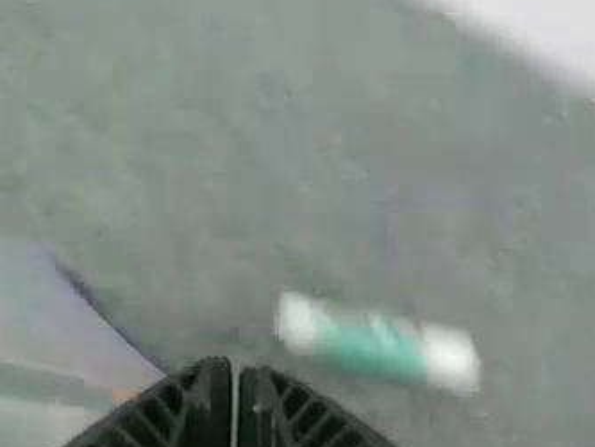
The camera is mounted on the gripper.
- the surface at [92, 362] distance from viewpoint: 13.0 in.
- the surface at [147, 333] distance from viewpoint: 13.5 in.
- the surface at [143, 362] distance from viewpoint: 13.1 in.
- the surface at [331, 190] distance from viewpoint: 15.9 in.
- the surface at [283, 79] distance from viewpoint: 17.8 in.
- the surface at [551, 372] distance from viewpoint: 14.0 in.
